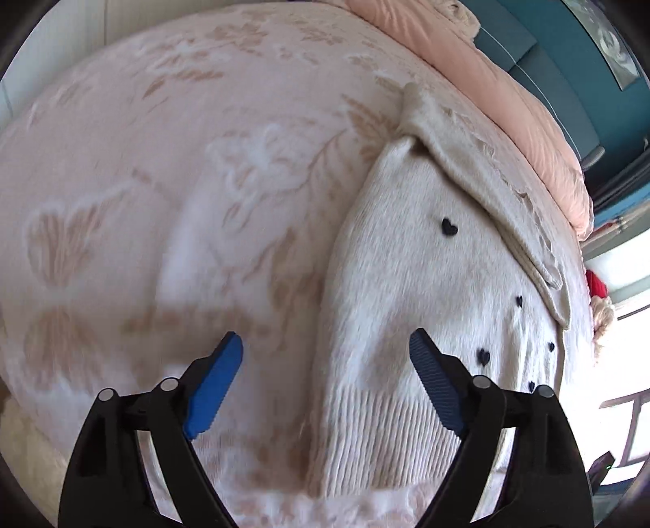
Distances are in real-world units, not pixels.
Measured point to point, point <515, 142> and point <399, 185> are 90.3 cm apart.
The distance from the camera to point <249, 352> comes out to 11.9 cm.
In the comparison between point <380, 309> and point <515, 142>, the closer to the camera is point <380, 309>.
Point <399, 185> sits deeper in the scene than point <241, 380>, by 8.2 cm.
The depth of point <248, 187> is 15.0 cm.
